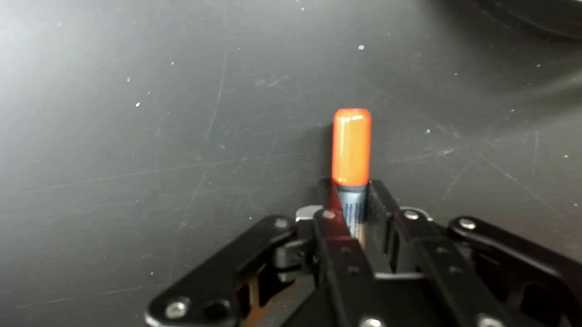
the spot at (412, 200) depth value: 7.7 in
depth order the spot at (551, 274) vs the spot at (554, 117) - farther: the spot at (554, 117)
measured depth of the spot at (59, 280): 7.4 in
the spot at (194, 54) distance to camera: 6.8 in
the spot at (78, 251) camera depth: 7.3 in
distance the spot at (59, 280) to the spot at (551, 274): 9.0 in
